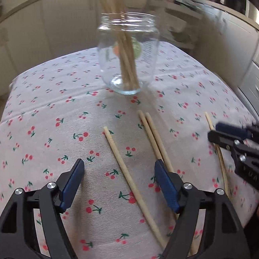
<question>i need the depth for the spot at column 119, row 212
Report lengths in inches. Leave out the unit.</question>
<answer>3.8</answer>
<question>Tell me the distance from the viewpoint to the cherry-print tablecloth seen at column 44, row 123. Report lengths in inches. Leave out the unit.</question>
<answer>5.6</answer>
<question>Compute the depth of the spot at column 43, row 39 in camera coordinates. Report lengths in inches. Leave out the unit.</question>
<answer>20.9</answer>
<question>the depth at the spot at column 185, row 115 in inches? Leave out the unit.</question>
<answer>6.7</answer>
<question>The cherry-print tablecloth seen at column 44, row 123 from the spot at column 124, row 156, distance in inches? Leave out the unit.</question>
<answer>4.8</answer>
